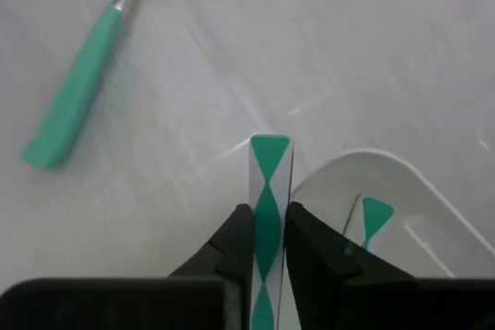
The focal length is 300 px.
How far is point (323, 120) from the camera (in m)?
0.187
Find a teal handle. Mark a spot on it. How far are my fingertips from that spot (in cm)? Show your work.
Where the fingertips would meet: pixel (267, 214), depth ≈ 10.9 cm
Teal handle: pixel (48, 147), depth ≈ 17.6 cm
Ahead = object depth - fingertip depth = 17.6 - 10.9 = 6.7 cm
Right of the fingertips ≈ -12.2 cm
Down from the fingertips ≈ -2.7 cm
Total distance = √(ahead² + right² + down²) = √(6.7² + (-12.2)² + (-2.7)²) = 14.2 cm
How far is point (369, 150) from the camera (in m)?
0.181
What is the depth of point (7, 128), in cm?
18.8
